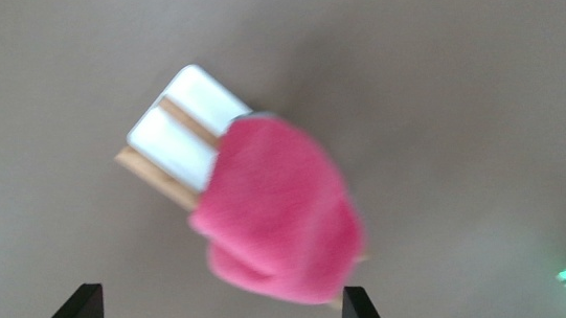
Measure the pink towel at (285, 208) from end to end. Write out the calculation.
Physical span: about 13.9 cm
Endpoints: (252, 291), (313, 140)
Span in the image = sqrt((313 - 252)^2 + (291 - 140)^2) = 163 px
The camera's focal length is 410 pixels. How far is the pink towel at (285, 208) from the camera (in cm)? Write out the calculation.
Depth = focal length * physical span / span in the image = 410 * 13.9 / 163 = 35.0 cm
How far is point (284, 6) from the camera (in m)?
0.399
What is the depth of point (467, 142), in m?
0.463
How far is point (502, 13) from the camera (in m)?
0.423
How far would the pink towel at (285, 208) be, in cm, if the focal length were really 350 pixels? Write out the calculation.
Depth = focal length * physical span / span in the image = 350 * 13.9 / 163 = 29.8 cm
